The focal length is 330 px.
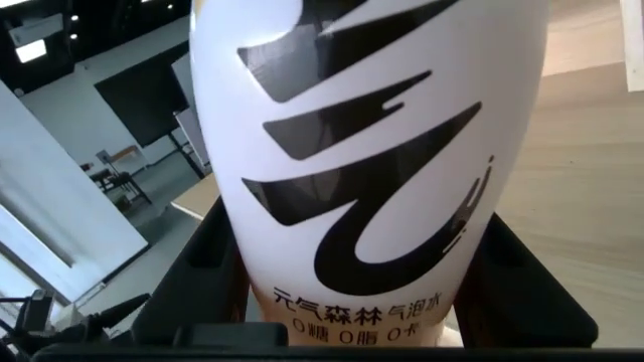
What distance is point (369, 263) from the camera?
6.8 cm

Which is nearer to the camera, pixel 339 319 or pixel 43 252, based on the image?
pixel 339 319

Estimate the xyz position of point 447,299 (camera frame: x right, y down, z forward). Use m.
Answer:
(0.031, 0.030, 0.082)

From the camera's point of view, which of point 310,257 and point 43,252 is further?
point 43,252

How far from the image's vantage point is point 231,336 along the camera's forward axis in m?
0.061

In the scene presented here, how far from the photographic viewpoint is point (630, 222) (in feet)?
0.919

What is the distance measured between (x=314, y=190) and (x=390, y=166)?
0.047ft

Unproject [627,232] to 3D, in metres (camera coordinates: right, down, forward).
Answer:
(0.254, 0.045, 0.274)

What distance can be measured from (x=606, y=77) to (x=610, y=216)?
0.292 metres

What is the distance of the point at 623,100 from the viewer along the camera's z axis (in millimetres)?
412

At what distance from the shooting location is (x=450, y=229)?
0.067m

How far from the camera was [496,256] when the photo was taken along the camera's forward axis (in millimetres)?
85

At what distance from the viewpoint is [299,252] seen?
2.72 inches

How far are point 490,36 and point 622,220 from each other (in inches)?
13.18

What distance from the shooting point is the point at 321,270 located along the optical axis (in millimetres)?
70

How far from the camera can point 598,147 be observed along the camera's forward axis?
1.204 ft

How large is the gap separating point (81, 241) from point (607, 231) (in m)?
3.672

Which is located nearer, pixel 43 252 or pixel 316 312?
pixel 316 312

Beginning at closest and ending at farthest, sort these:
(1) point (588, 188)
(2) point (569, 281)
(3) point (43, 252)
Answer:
(2) point (569, 281) → (1) point (588, 188) → (3) point (43, 252)

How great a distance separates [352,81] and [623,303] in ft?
0.979

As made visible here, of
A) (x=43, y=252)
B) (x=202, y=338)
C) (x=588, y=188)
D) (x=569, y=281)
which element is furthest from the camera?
(x=43, y=252)

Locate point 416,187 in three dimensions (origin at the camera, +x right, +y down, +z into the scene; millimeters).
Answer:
(17, 2, 60)
